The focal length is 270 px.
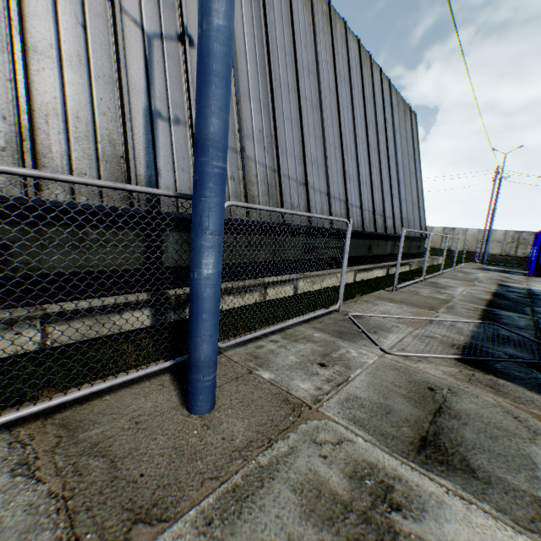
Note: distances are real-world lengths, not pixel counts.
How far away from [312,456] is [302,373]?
133 cm

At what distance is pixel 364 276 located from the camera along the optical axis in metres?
11.4

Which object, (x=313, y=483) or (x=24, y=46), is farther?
(x=24, y=46)

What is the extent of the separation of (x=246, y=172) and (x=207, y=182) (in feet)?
16.7

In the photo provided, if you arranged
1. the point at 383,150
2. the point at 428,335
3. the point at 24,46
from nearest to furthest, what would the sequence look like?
the point at 24,46 < the point at 428,335 < the point at 383,150

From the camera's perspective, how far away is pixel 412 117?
19812 millimetres

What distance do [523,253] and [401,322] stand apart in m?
34.6

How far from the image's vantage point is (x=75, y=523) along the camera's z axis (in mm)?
1663

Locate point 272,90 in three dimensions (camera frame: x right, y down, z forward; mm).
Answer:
(64, -5442, 8156)

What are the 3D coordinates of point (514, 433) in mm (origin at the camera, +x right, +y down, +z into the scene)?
(2502, 1670, 2775)

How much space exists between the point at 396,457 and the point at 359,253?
1095cm

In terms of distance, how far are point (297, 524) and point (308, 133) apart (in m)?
10.3

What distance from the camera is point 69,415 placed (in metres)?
2.54

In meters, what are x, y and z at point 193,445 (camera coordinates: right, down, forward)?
(-0.66, 1.49, 2.31)

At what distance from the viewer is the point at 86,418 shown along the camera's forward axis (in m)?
2.51

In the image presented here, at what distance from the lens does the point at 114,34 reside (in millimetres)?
4992

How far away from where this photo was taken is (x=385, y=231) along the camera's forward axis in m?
14.6

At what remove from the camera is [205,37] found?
2.15m

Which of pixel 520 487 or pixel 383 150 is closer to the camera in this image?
pixel 520 487

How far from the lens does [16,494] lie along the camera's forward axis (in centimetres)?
181

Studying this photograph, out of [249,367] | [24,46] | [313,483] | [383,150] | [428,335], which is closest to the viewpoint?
[313,483]

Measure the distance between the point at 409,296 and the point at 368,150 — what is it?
8.23m

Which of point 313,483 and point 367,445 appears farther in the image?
point 367,445
